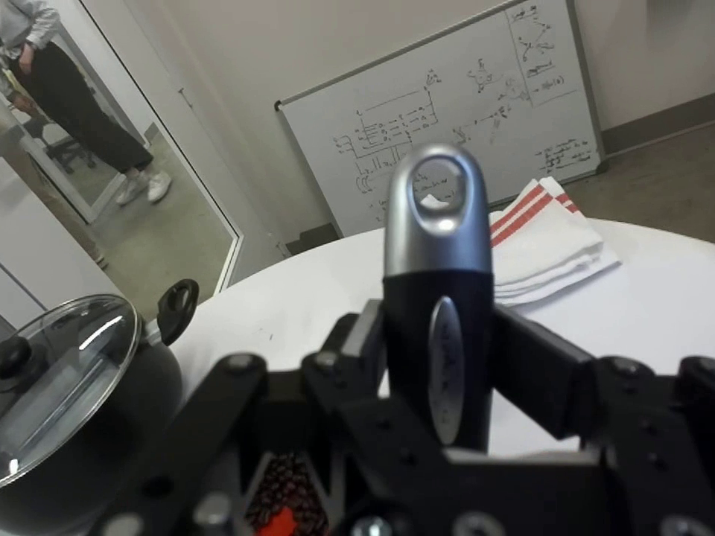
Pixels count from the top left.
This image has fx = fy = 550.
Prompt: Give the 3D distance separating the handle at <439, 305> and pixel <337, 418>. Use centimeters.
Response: 5.9 centimeters

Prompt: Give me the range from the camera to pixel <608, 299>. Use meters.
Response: 0.494 meters

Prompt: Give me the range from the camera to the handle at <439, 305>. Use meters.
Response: 0.150 meters

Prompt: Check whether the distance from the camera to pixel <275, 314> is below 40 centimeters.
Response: No

